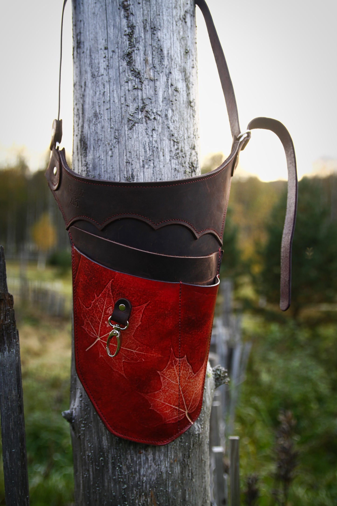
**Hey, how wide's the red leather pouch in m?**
0.163

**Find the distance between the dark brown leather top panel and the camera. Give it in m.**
0.414

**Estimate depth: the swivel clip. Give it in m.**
0.412

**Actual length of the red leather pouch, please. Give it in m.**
0.252

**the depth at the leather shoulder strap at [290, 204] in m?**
0.527

